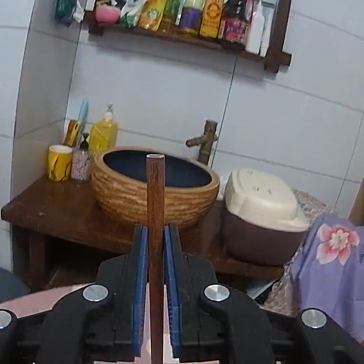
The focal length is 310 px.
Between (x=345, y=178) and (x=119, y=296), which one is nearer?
(x=119, y=296)

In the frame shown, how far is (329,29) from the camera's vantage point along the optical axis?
40.58 inches

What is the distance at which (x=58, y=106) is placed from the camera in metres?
1.025

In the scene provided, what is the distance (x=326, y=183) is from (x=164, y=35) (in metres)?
0.878

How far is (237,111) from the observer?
113.6 centimetres

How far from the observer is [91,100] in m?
1.110

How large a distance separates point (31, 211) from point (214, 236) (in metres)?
0.522

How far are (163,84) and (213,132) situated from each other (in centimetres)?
25.4

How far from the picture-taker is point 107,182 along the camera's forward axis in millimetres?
803

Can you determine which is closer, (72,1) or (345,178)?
(72,1)

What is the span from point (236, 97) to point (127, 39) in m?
0.458

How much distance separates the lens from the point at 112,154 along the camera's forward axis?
0.976 metres

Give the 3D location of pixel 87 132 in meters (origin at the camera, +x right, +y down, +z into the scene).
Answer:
(-0.360, -0.188, 1.141)

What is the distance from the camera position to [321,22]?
40.30 inches

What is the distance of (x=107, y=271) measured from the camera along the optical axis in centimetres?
9.4

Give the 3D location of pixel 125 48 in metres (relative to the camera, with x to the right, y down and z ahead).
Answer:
(-0.204, -0.488, 1.055)

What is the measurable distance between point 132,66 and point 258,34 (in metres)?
0.471

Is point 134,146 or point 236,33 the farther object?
point 134,146

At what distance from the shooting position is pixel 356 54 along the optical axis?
106.2cm

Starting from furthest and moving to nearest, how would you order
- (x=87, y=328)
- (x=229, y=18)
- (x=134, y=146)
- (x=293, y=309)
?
(x=134, y=146), (x=229, y=18), (x=293, y=309), (x=87, y=328)

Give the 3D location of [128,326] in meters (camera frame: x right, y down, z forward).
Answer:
(-0.013, 0.037, 0.073)

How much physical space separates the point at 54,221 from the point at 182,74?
0.678 m

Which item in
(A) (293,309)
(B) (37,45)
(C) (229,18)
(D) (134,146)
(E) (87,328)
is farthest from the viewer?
(D) (134,146)
